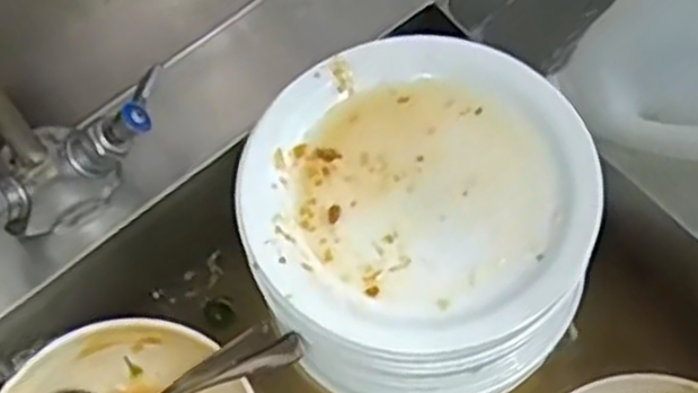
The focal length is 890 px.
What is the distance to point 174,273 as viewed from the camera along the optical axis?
2.345 ft

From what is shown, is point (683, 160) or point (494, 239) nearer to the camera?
point (494, 239)

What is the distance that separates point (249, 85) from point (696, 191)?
34.9 cm

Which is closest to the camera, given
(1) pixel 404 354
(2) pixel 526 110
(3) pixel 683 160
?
(1) pixel 404 354

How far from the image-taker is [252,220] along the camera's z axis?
578 millimetres

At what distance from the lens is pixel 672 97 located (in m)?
0.652

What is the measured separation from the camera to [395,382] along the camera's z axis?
0.570 meters

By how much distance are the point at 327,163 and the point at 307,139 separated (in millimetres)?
22

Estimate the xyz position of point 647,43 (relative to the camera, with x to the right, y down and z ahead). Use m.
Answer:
(0.220, -0.112, 0.647)

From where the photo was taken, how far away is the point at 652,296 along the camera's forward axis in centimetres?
66.8

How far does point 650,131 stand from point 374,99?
21.6 cm

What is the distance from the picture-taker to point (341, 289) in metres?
0.553

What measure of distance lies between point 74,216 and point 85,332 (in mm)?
81

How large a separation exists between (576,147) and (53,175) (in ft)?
1.105

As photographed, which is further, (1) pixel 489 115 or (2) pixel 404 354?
(1) pixel 489 115

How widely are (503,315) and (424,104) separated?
0.163 metres

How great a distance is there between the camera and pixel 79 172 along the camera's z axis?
1.911ft

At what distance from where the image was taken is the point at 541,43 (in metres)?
0.783

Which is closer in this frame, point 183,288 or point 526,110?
point 526,110

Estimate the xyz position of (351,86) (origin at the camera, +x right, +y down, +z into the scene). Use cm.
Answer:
(0.2, -7.6, 62.3)

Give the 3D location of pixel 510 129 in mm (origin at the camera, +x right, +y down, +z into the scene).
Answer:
(110, -46, 604)

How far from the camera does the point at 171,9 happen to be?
667mm

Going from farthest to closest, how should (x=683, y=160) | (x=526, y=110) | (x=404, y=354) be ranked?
(x=683, y=160) → (x=526, y=110) → (x=404, y=354)
